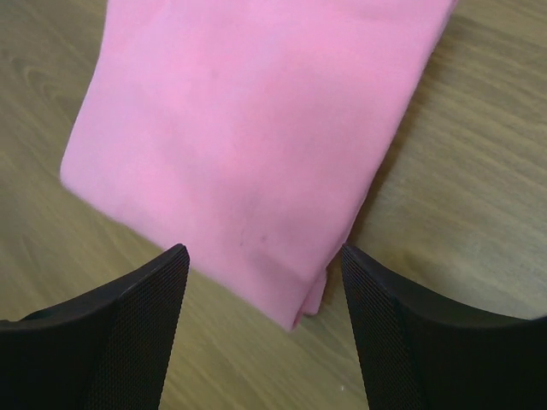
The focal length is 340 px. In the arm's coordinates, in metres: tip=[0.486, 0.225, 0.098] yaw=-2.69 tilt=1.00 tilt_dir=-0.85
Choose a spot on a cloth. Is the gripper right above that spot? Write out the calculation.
Cloth: at (238, 121)
Where the gripper would land: (302, 246)
Gap right in the image ≈ -0.042 m
Gap up in the image ≈ 0.080 m
Image right, in the arm's axes = (cos(yaw), sin(yaw)) = (cos(-2.69), sin(-2.69)) = (-0.900, -0.436)
Image up, in the arm's axes = (-sin(yaw), cos(yaw)) = (0.436, -0.900)
Move = gap right × image right + gap up × image up = -0.042 × (-0.900, -0.436) + 0.080 × (0.436, -0.900) = (0.073, -0.054) m
New position = tip + move = (0.486, 0.225) + (0.073, -0.054) = (0.559, 0.171) m
Distance to move = √(0.073² + (-0.054)²) = 0.091 m
Lined up (within 0.02 m)? 0.091 ≥ 0.02, so no
